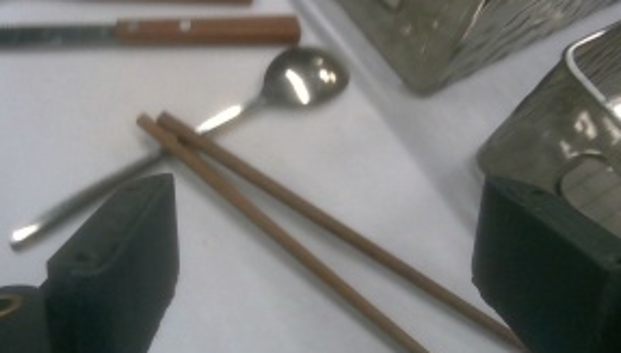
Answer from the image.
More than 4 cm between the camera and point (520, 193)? Yes.
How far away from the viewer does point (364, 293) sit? 20.6 cm.
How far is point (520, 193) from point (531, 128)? 12.6 cm.
